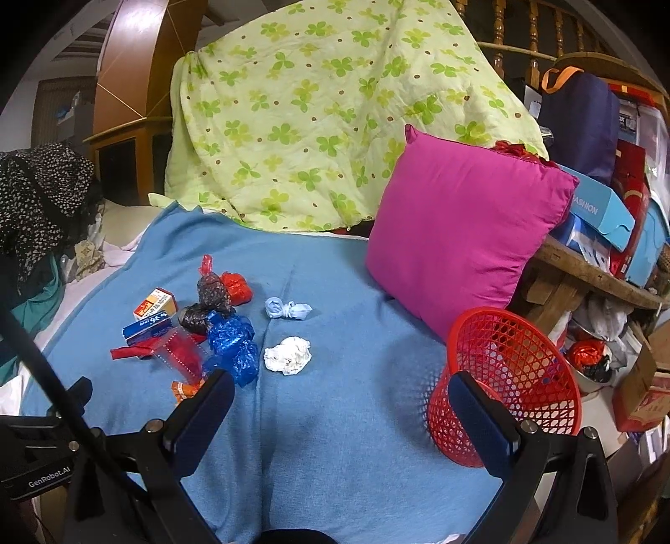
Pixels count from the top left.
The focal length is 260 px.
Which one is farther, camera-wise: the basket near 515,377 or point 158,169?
point 158,169
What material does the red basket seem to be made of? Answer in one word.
Plastic
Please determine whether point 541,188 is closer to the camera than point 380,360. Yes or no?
yes
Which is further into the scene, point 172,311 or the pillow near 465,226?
point 172,311
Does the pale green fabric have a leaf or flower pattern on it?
Yes, it is printed with green leafy or flower-like shapes.
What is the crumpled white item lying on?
The crumpled white item is lying on the blue blanket.
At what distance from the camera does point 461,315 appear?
approximately 31.2 cm
